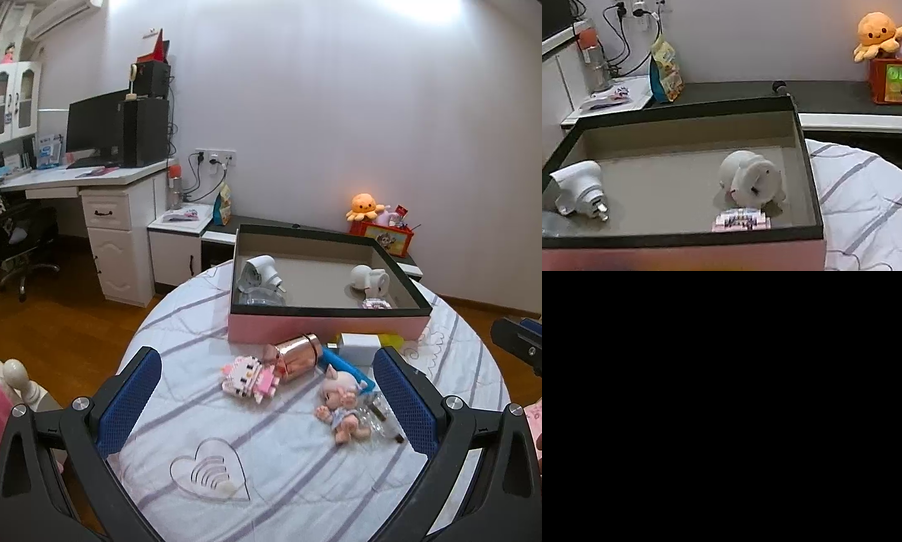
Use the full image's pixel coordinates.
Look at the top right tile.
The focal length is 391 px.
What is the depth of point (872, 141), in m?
1.09
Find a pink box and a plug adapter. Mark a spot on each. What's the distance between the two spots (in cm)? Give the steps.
Pink box: at (671, 253), depth ≈ 29.2 cm
Plug adapter: at (580, 193), depth ≈ 39.2 cm
Difference across the image ≈ 10.6 cm
Depth difference = 39.2 - 29.2 = 10.0 cm
Total distance = √(difference across the image² + depth difference²) = √(10.6² + 10.0²) = 14.6 cm
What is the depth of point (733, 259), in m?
0.29
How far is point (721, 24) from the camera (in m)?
1.37
